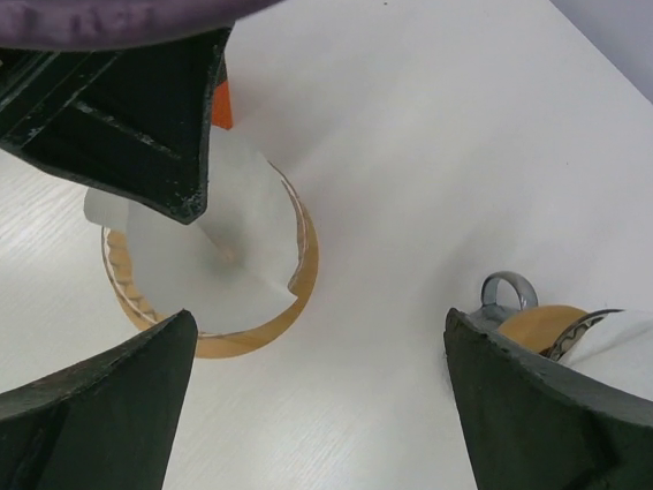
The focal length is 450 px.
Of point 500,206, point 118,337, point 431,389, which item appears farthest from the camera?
point 500,206

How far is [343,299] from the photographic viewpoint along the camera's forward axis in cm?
41.2

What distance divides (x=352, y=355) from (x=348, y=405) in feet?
0.143

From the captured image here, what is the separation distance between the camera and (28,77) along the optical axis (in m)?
0.114

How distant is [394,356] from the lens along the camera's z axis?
1.345 feet

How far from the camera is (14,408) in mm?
71

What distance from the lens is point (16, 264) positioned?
1.231 ft

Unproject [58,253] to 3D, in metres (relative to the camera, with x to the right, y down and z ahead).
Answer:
(-0.227, 0.007, 0.382)

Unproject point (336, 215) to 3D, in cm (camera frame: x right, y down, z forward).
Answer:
(1.0, -2.8, 42.5)

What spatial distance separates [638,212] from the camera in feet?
1.566

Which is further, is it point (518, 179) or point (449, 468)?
point (518, 179)

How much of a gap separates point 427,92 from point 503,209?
0.464ft

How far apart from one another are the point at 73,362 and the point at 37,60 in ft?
1.057

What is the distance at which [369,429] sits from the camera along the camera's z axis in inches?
15.54

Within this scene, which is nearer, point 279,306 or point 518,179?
point 279,306

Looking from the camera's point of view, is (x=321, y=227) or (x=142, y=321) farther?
(x=321, y=227)

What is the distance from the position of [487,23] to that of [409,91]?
126 millimetres

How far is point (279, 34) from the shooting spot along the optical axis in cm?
44.9

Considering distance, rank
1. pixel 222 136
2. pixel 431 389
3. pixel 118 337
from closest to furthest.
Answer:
pixel 222 136 < pixel 118 337 < pixel 431 389

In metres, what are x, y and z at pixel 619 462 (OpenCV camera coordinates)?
(0.041, 0.030, 0.061)

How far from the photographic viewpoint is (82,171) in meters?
0.143

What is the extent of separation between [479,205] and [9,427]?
44.0 centimetres

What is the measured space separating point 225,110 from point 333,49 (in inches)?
5.62
